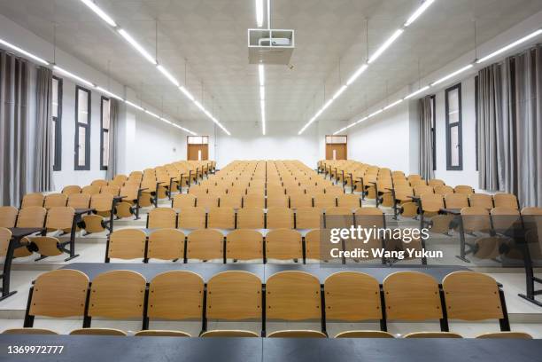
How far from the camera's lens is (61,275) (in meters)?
2.18

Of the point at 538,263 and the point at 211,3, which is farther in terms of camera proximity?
the point at 211,3

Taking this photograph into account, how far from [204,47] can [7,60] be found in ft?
13.4

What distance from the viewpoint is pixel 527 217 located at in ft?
13.5

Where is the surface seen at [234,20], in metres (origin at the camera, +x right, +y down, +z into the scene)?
(-0.76, -3.29, 5.66)

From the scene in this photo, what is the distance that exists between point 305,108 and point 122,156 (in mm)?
8893

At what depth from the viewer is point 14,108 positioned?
5949mm

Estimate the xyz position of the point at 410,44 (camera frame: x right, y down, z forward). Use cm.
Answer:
(348, -339, 687)

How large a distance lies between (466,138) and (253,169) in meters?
7.13

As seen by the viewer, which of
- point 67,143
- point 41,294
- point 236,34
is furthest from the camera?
point 67,143

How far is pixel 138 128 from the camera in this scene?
1300cm

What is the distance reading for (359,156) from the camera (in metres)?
16.8

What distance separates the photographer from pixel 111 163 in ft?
33.0

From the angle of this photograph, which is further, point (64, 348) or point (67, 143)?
point (67, 143)

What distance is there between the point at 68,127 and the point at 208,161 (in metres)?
7.18

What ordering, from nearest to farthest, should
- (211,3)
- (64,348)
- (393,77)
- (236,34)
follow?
(64,348) < (211,3) < (236,34) < (393,77)

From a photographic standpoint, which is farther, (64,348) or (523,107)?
(523,107)

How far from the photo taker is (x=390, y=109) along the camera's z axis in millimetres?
12430

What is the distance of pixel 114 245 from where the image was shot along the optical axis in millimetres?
3275

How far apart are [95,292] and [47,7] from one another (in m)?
5.89

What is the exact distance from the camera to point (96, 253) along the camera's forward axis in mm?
4406

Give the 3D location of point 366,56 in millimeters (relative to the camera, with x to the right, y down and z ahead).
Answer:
(2596, -3393, 7516)

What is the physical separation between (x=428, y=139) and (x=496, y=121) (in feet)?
10.5
